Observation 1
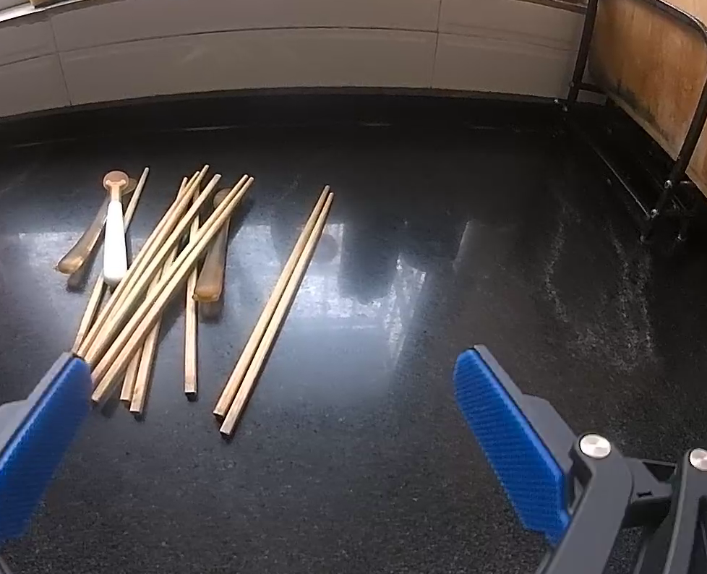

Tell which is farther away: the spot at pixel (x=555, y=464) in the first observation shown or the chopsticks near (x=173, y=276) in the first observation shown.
the chopsticks near (x=173, y=276) in the first observation shown
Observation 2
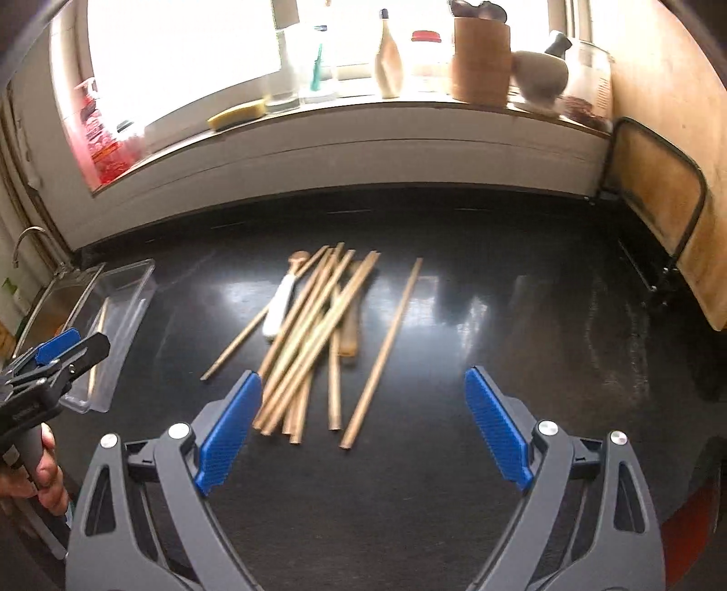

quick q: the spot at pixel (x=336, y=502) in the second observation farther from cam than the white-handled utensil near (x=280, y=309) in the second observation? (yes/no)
no
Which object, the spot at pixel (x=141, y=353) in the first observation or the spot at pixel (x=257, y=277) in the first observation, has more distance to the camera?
the spot at pixel (x=257, y=277) in the first observation
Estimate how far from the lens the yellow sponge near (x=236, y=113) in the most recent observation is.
338 millimeters
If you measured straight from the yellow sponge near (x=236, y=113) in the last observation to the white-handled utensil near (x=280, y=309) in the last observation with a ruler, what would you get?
328 millimeters
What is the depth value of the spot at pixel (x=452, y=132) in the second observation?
344 millimeters
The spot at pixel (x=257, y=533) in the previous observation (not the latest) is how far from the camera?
212 millimeters
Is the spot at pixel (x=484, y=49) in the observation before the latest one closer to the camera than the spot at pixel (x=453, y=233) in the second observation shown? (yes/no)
no
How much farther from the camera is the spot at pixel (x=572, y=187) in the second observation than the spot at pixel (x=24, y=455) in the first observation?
303 millimeters
